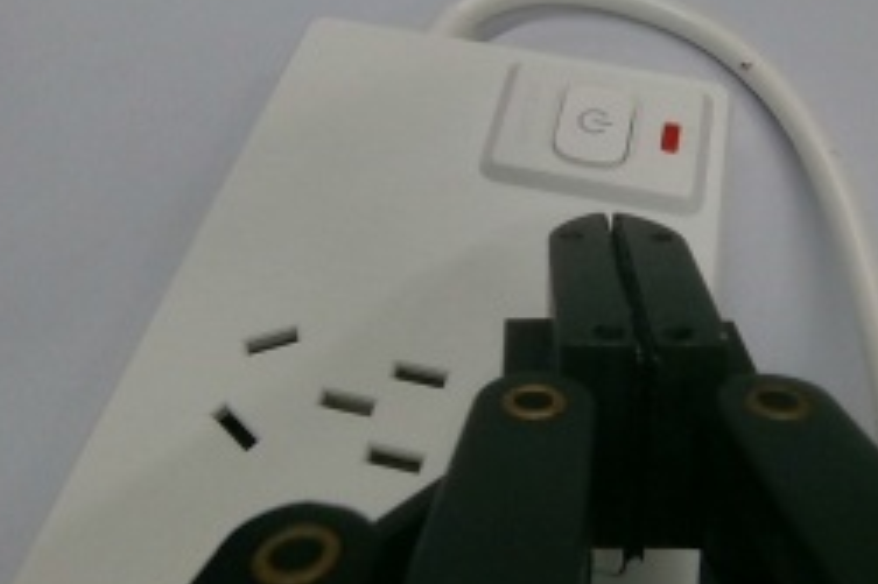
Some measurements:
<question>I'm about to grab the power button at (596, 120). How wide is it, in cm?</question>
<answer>1.3 centimeters</answer>
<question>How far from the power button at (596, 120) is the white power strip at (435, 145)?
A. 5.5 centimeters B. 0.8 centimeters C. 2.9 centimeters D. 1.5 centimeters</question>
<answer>C. 2.9 centimeters</answer>
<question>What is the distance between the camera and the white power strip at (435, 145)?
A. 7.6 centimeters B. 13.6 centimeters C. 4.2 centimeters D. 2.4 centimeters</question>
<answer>B. 13.6 centimeters</answer>
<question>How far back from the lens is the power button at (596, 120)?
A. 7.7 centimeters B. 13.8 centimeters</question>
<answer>B. 13.8 centimeters</answer>
